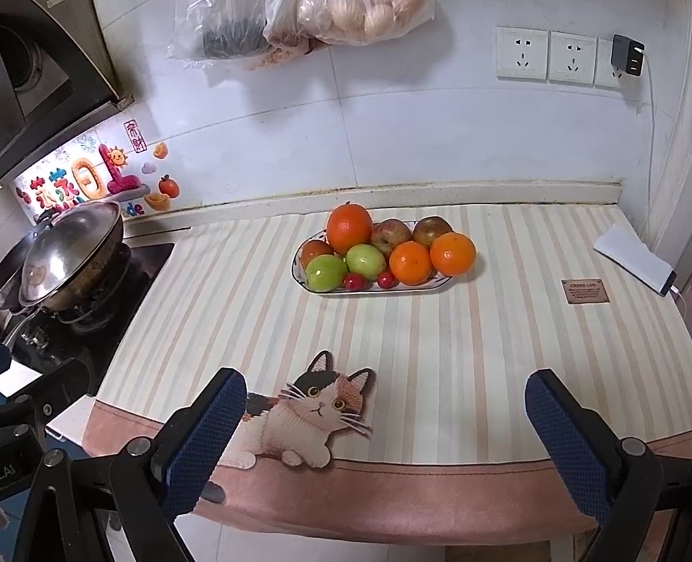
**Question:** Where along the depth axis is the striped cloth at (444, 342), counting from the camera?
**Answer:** 454 mm.

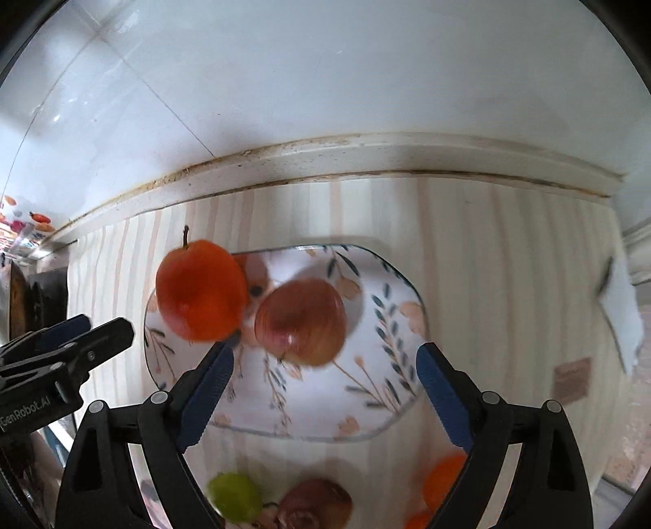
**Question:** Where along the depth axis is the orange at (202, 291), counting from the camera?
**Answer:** 162 mm.

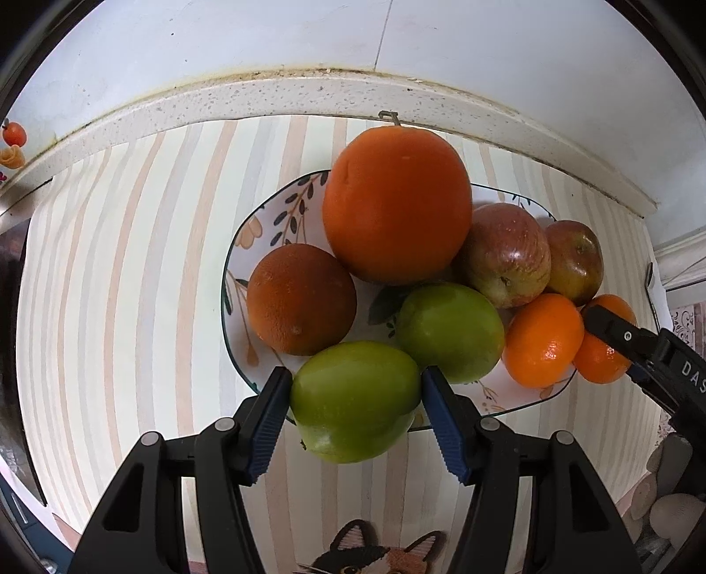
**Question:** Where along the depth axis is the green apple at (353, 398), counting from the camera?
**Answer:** 93 mm.

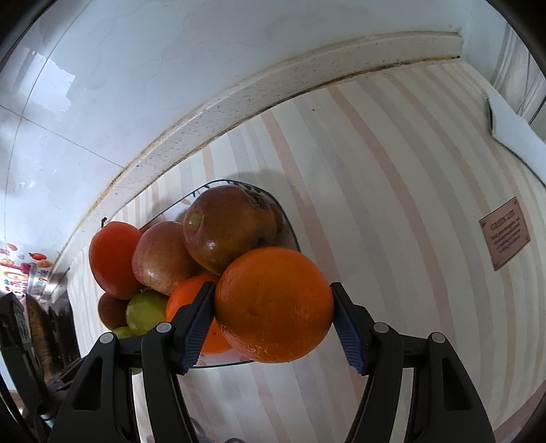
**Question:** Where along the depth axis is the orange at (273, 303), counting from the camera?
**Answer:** 85 mm.

